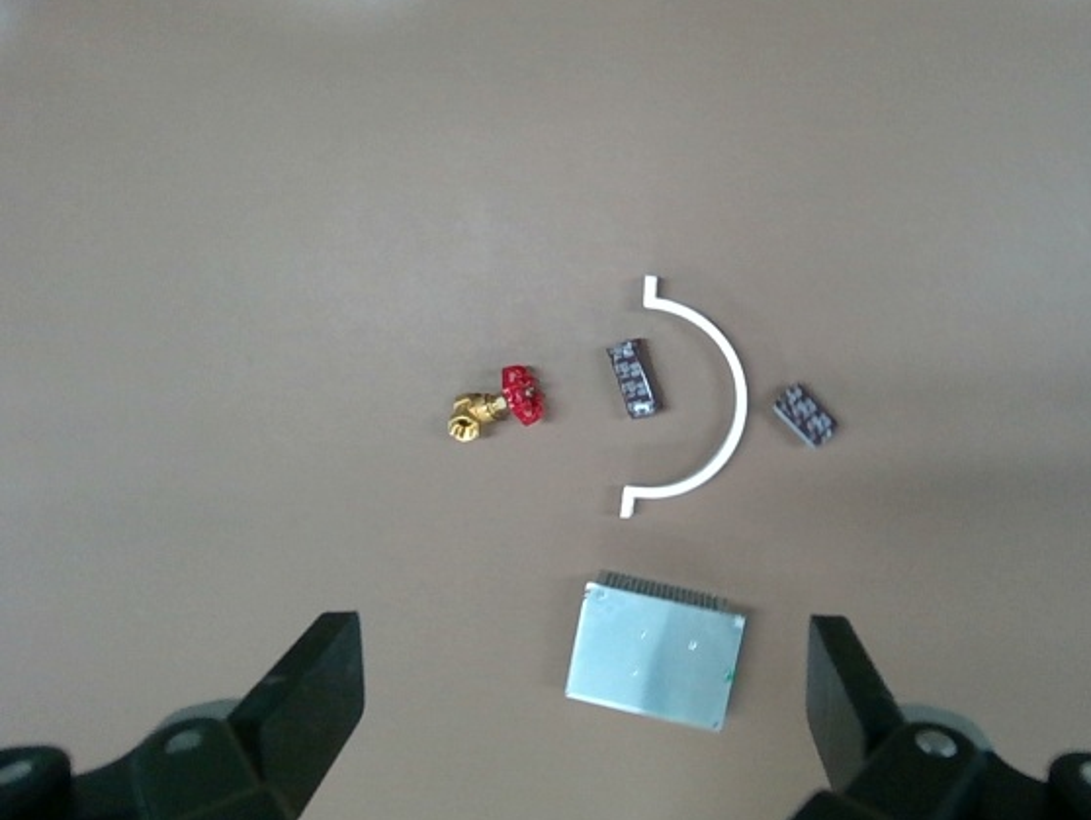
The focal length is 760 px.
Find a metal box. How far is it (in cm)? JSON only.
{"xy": [654, 644], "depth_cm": 61.3}
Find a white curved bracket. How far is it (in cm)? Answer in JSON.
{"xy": [654, 302], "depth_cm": 61.6}
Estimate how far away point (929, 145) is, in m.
0.61
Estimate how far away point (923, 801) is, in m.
0.09
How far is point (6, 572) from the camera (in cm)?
70.1
